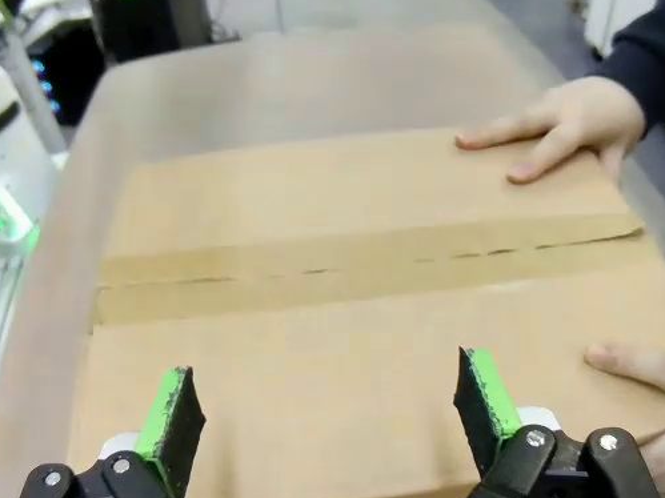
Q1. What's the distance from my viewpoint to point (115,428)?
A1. About 201 mm.

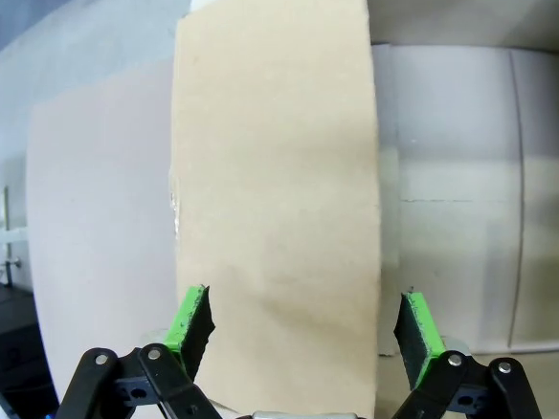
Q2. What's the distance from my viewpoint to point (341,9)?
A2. About 139 mm.

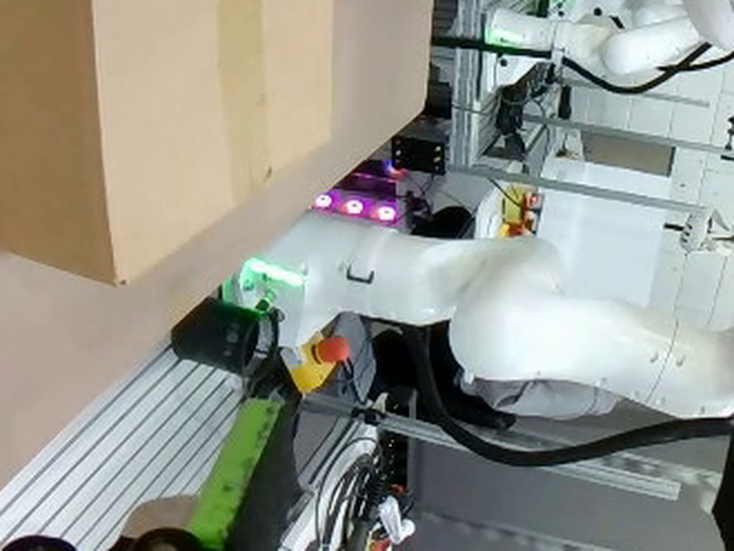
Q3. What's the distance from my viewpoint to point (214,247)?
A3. About 694 mm.

